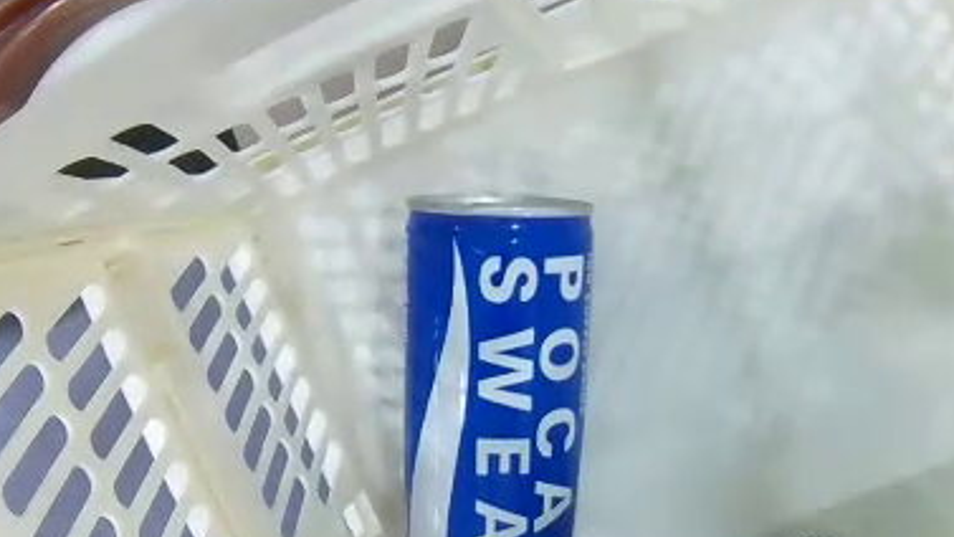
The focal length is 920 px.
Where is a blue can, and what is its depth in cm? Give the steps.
Pixel: (499, 267)
Edge pixels: (408, 429), (583, 431)
Apparent size = √((583 - 408)² + (431 - 429)²) = 175 px
Actual size ≈ 4.7 cm
Depth = focal length · actual size / apparent size = 920 · 4.7 / 175 = 24.7 cm
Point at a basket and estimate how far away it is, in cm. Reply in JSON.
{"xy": [935, 74], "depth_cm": 24.7}
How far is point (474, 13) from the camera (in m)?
0.152
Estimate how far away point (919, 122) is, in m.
0.252
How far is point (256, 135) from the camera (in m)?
0.175
